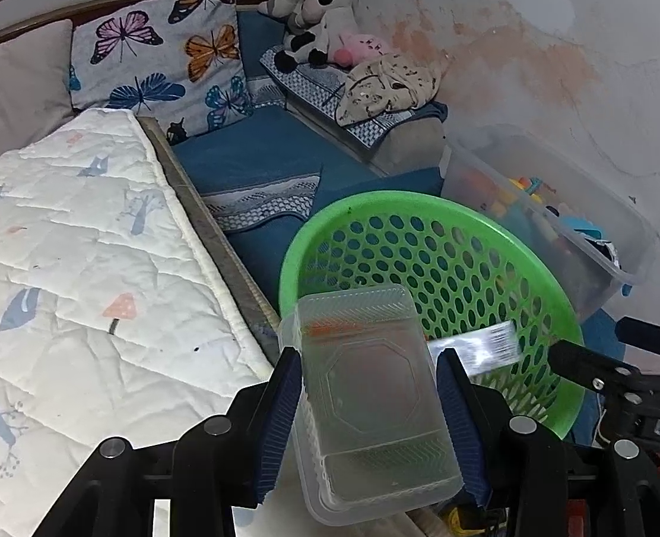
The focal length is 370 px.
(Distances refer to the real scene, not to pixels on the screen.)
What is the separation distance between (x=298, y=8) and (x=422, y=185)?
780mm

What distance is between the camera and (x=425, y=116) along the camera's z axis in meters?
0.90

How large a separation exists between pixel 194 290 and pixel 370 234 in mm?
186

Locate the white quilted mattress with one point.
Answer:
[41, 277]

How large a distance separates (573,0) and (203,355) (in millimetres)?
943

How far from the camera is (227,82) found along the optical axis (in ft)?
3.39

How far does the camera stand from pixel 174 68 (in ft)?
2.92

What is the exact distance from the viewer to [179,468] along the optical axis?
63 mm

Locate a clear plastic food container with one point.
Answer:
(374, 408)

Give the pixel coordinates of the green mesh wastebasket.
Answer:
(430, 289)

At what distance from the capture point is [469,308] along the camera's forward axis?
40.1cm

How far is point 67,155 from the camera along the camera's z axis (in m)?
0.35

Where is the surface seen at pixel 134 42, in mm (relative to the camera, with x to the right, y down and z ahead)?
(-578, -634, 788)

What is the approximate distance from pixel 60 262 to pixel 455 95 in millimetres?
997

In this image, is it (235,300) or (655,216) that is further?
(655,216)

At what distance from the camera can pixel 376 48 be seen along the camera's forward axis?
97.1cm

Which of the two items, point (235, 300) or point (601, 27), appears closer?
point (235, 300)

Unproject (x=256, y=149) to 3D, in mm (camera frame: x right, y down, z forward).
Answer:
(-217, -337, 1000)

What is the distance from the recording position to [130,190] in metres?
0.32

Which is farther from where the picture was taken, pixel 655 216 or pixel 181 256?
pixel 655 216
